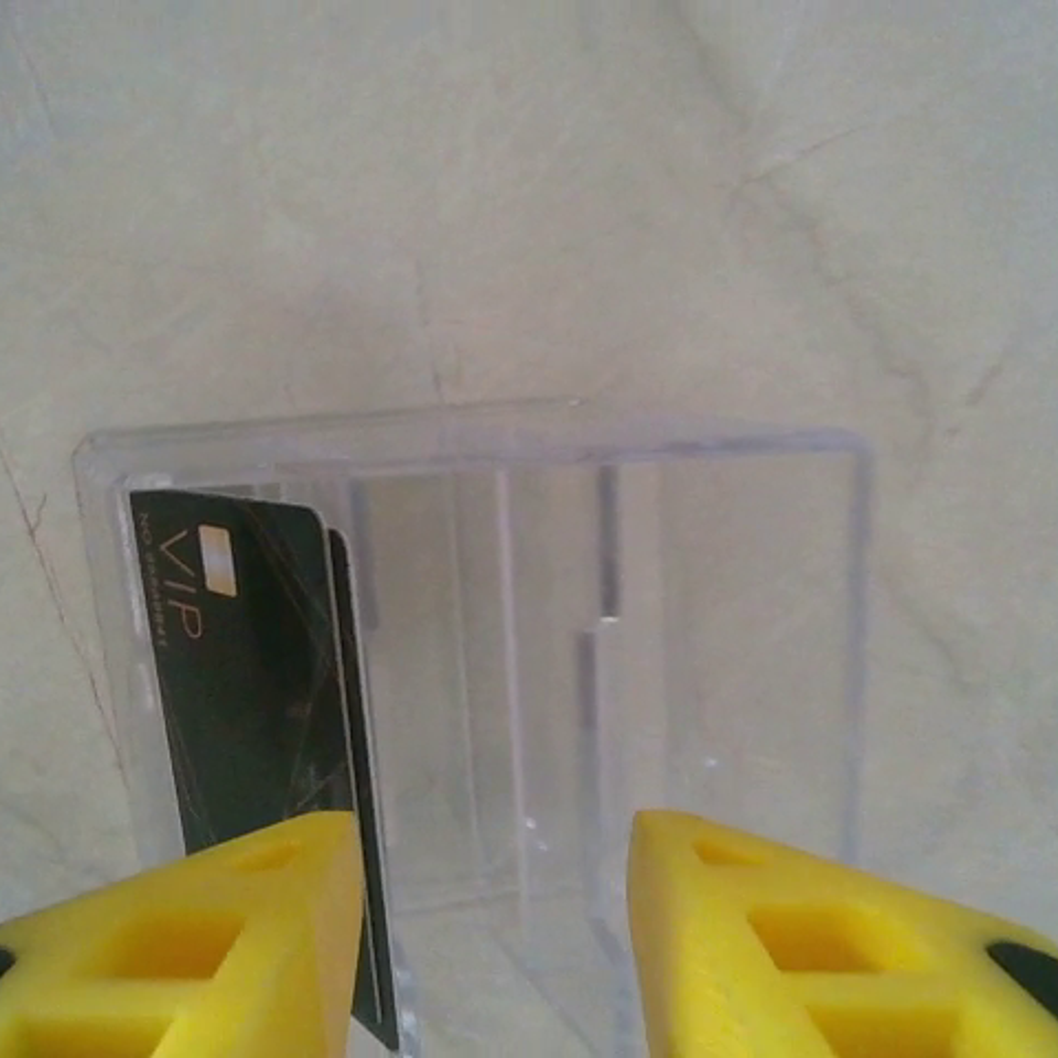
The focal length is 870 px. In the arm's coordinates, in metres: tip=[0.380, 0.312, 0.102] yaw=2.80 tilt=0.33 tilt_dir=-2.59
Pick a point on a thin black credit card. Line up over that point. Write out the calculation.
Thin black credit card: at (239, 662)
Where the gripper would land: (404, 625)
Offset right in the image ≈ -0.029 m
Offset up in the image ≈ 0.008 m (measured in the arm's xy plane; from this camera angle, the point appears below the landing spot)
Image right, in the arm's axes = (cos(yaw), sin(yaw)) = (cos(2.80), sin(2.80)) = (-0.942, 0.335)
Image up, in the arm's axes = (-sin(yaw), cos(yaw)) = (-0.335, -0.942)
Move = offset right × image right + offset up × image up = -0.029 × (-0.942, 0.335) + 0.008 × (-0.335, -0.942) = (0.025, -0.017) m
New position = tip + move = (0.380, 0.312) + (0.025, -0.017) = (0.405, 0.295) m
Length of the move = √(0.025² + (-0.017)²) = 0.030 m
Lined up before moving (within 0.02 m)? 0.030 ≥ 0.02, so no
